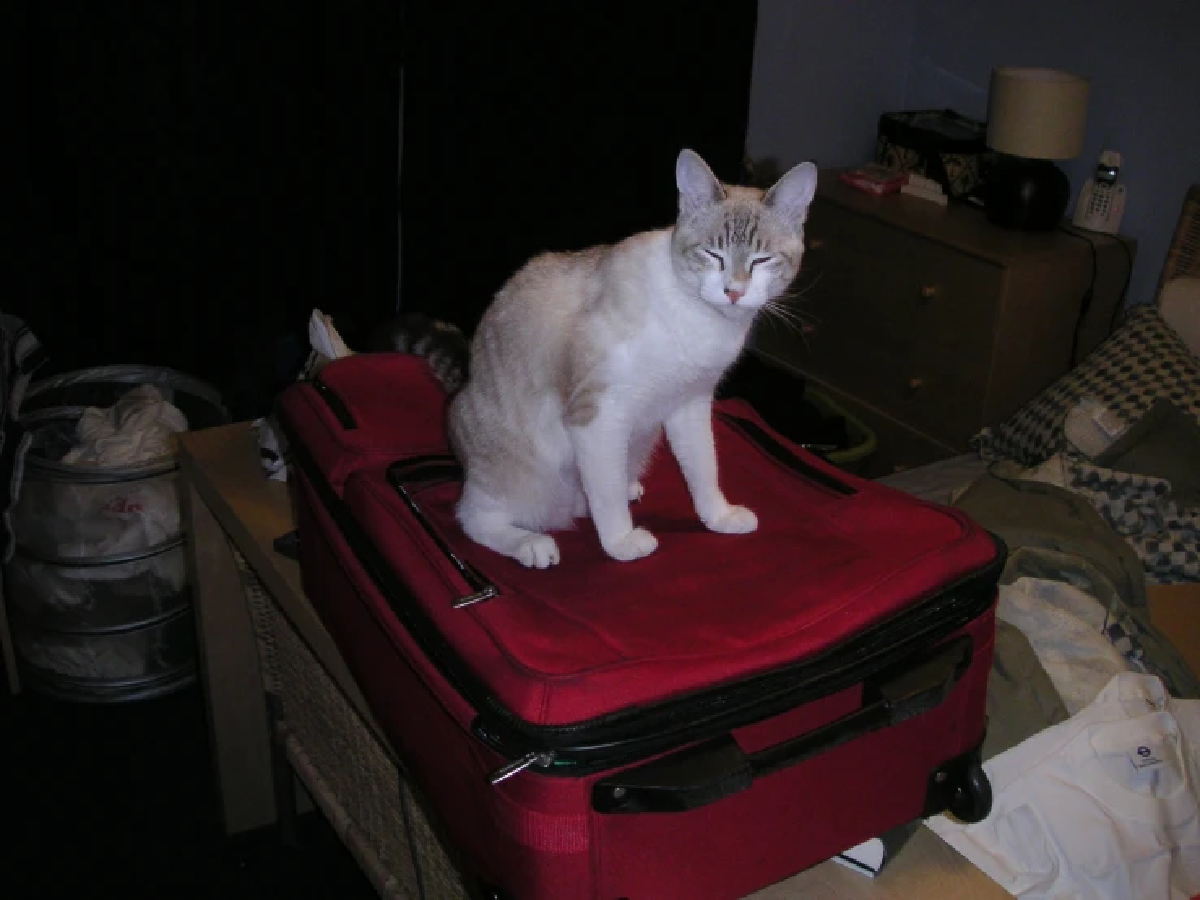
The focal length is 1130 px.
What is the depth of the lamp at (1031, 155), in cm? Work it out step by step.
Edge pixels: (1039, 67), (1024, 230)
Real span: about 36.4 cm
Span in the image = sqrt((1039 - 1024)^2 + (230 - 67)^2) = 164 px
Depth = focal length * real span / span in the image = 1130 * 36.4 / 164 = 250.8 cm
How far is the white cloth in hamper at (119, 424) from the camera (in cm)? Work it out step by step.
Edge pixels: (62, 462), (182, 412)
Real span: about 23.7 cm
Span in the image = sqrt((182 - 62)^2 + (462 - 412)^2) = 130 px
Depth = focal length * real span / span in the image = 1130 * 23.7 / 130 = 206.0 cm
